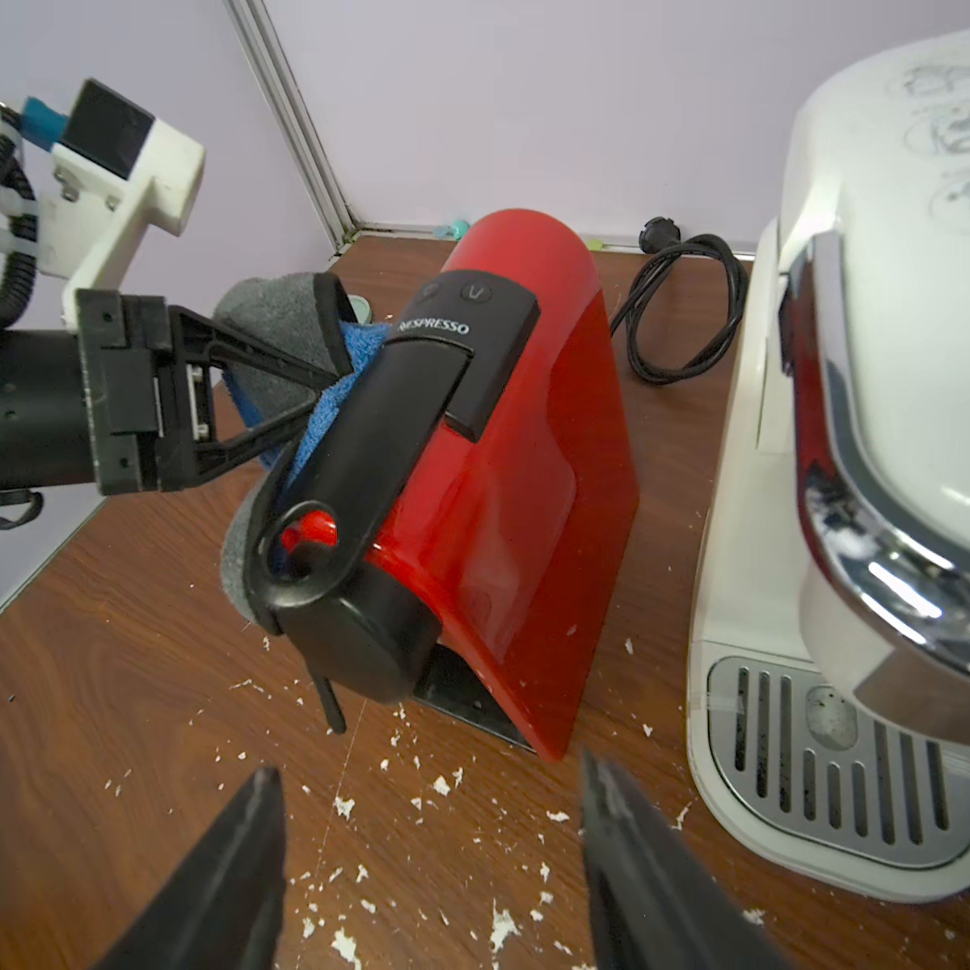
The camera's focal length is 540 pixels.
- Which way should you move, and how far in each direction, so you point directly at the white coffee machine seen at (932, 617), in m? Use signs: + is left and down.
= (-0.090, -0.026)
- How far is the red machine seen at (436, 554) in front of your fingers, counting only the gripper's forward direction, in m?
= 0.087
- Is the drip tray seen at (851, 782) right of the gripper or left of it?
= right
- what's the forward distance to the drip tray seen at (851, 782) from the fingertips along the tool axis
(in m)
= 0.096
